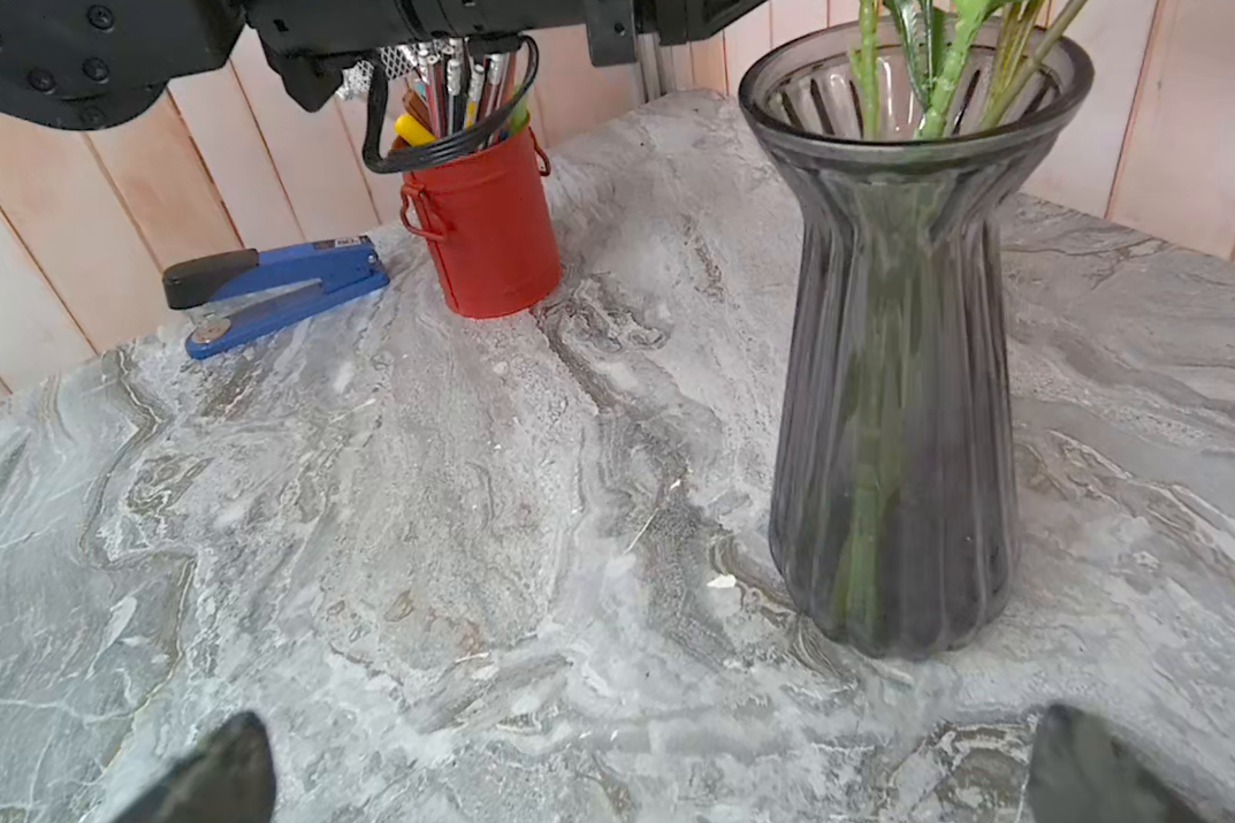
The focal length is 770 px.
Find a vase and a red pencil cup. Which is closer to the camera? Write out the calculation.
Vase: pixel (898, 460), depth ≈ 27.4 cm
Red pencil cup: pixel (475, 206), depth ≈ 51.9 cm
Depths: 27.4 < 51.9
Closer: vase
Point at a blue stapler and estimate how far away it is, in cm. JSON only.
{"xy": [337, 269], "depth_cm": 60.3}
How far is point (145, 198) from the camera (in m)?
0.65
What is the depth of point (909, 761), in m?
0.29
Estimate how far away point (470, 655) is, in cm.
35.1
